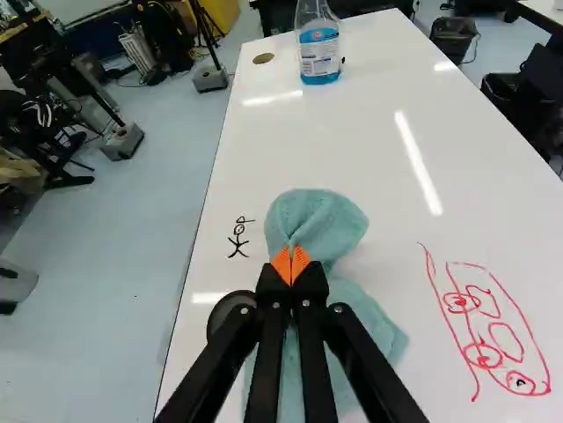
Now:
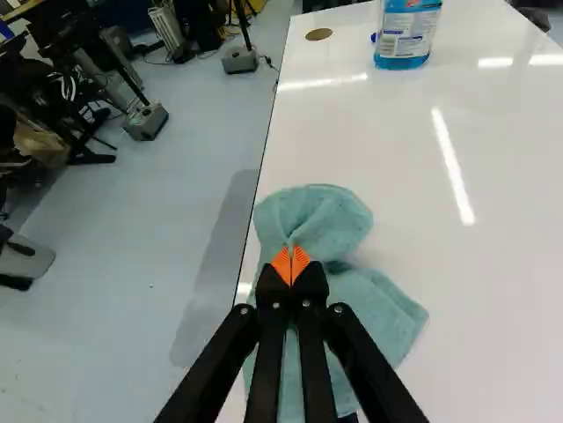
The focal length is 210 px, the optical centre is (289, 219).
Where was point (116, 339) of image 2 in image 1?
[104, 349]
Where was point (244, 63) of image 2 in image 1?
[215, 82]
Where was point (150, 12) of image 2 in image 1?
[121, 39]
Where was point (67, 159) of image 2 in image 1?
[44, 183]
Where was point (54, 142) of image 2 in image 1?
[30, 168]
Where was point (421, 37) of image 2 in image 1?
[330, 59]
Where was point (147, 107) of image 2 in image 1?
[122, 127]
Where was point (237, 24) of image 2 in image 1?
[206, 45]
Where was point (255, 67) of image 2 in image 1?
[225, 85]
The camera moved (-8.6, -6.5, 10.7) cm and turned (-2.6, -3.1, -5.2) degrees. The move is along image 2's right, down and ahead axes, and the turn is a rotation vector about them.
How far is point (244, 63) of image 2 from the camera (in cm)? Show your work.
In image 1: (215, 82)
Lens distortion: small
Corrected for the turn = (215, 82) rotated by (2.6, 3.1, 5.2) degrees = (239, 65)
Parallax in x = 239 − 244 = -5 px, too small to triangulate
Estimated depth ≈ 210.6 cm
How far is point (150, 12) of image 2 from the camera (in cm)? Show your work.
In image 1: (121, 39)
Lens distortion: too large to triangulate
Estimated depth ≈ 242.5 cm
